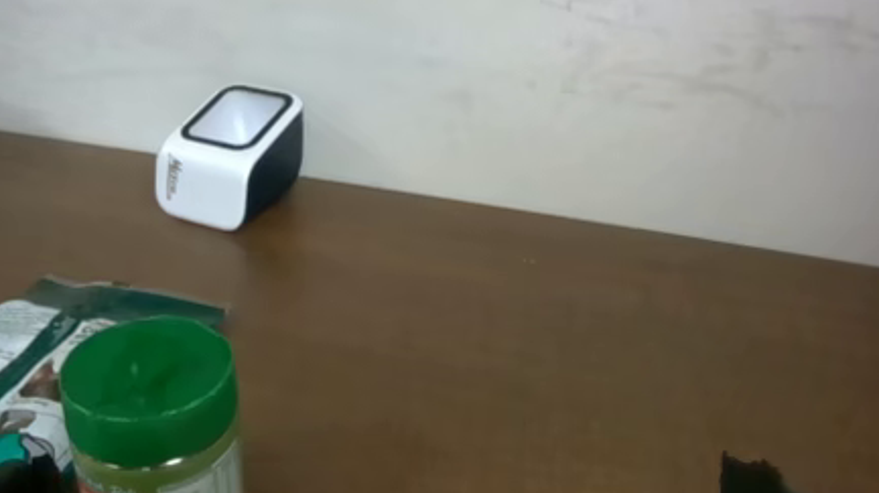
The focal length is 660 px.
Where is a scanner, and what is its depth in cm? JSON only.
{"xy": [230, 157], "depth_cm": 53.0}
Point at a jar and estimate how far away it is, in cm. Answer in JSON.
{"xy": [153, 437], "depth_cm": 23.7}
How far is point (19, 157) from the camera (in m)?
0.66
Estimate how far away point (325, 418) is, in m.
0.36
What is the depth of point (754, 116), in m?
0.54
